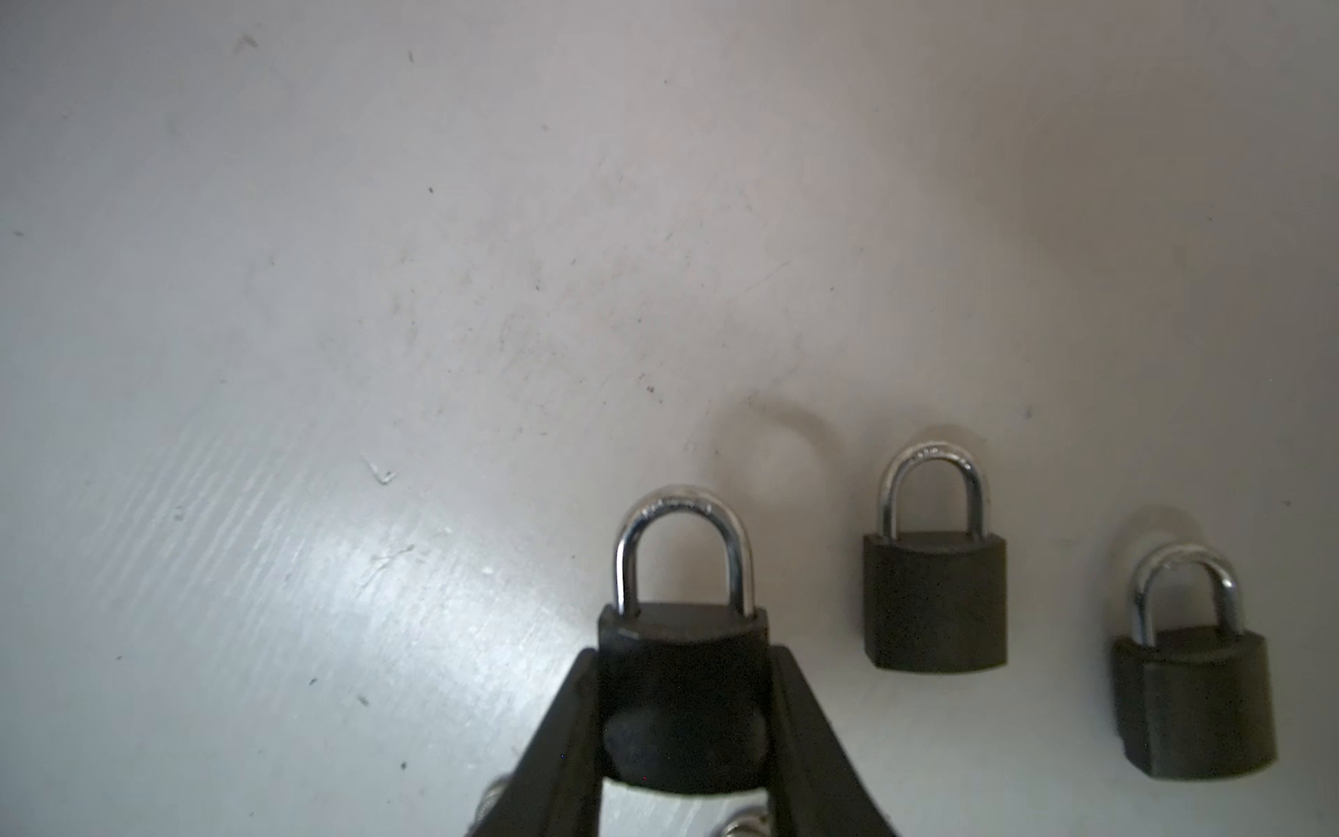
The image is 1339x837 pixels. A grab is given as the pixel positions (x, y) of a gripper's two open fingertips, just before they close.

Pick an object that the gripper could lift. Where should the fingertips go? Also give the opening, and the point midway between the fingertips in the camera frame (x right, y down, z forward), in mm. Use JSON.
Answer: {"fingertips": [[822, 553], [1031, 547]], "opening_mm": 54, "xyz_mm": [61, 34, 119]}

